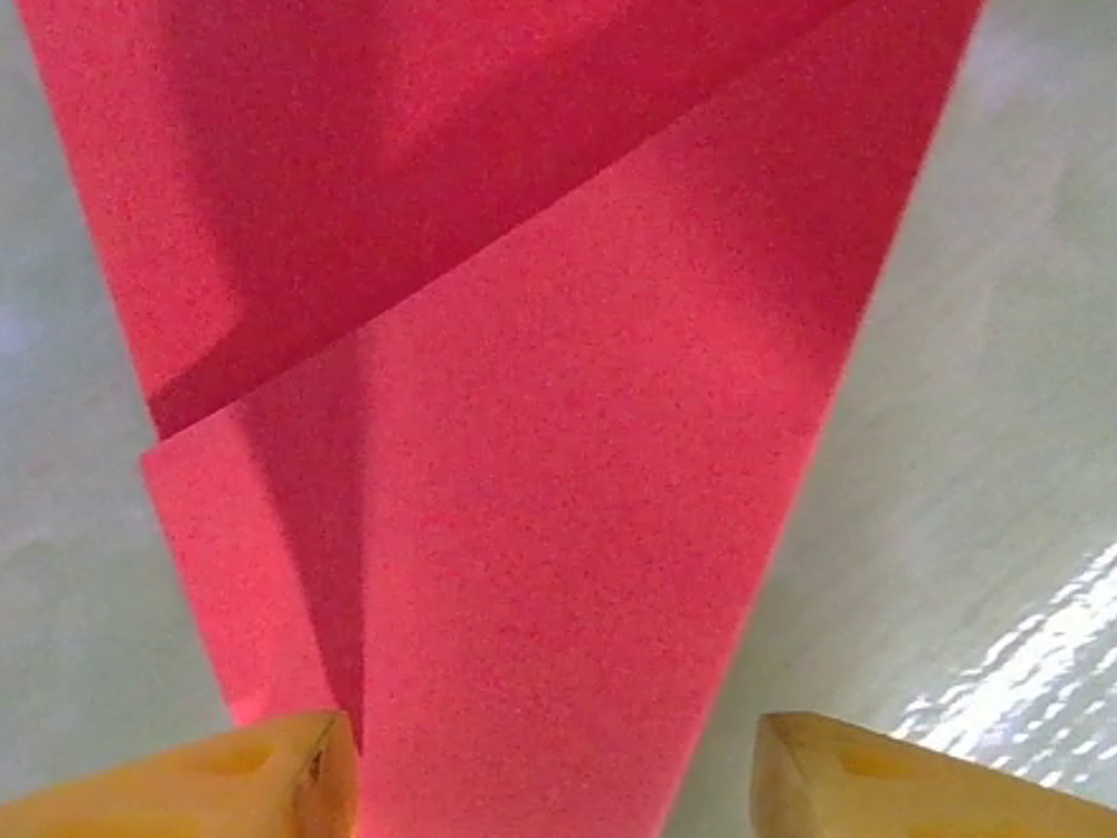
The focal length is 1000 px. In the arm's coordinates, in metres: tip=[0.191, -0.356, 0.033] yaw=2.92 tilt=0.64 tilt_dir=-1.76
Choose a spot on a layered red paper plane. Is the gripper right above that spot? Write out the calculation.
Layered red paper plane: at (498, 107)
Where the gripper would land: (556, 672)
Offset right in the picture ~ -0.008 m
Offset up in the picture ~ 0.066 m
Picture right, in the arm's axes = (cos(yaw), sin(yaw)) = (cos(2.92), sin(2.92)) = (-0.976, 0.220)
Picture up, in the arm's axes = (-sin(yaw), cos(yaw)) = (-0.220, -0.976)
Move = offset right * picture right + offset up * picture up = -0.008 * (-0.976, 0.220) + 0.066 * (-0.220, -0.976) = (-0.007, -0.066) m
Target = tip + move = (0.191, -0.356) + (-0.007, -0.066) = (0.184, -0.422) m
Length of the move = sqrt((-0.007)**2 + (-0.066)**2) = 0.066 m
Lined up (within 0.02 m)? 0.066 >= 0.02, so no
